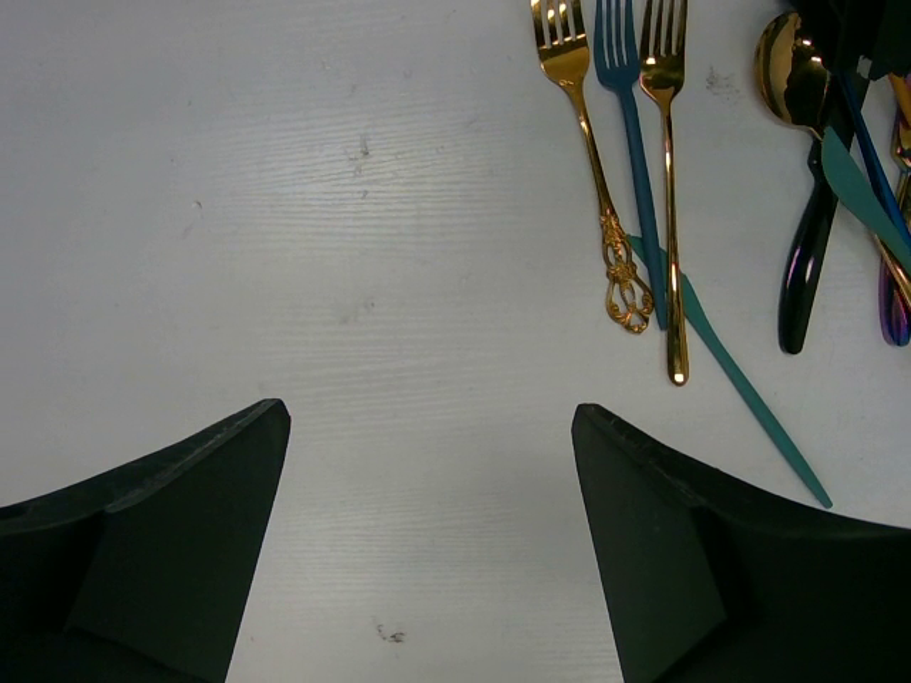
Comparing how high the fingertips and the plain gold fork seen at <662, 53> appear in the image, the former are lower.
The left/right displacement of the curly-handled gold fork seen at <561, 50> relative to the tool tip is 0.063 m to the right.
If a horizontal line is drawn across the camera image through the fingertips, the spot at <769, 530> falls below it.
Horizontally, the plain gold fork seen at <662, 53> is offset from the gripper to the right.
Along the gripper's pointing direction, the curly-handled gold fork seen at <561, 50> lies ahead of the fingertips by 0.225 m.
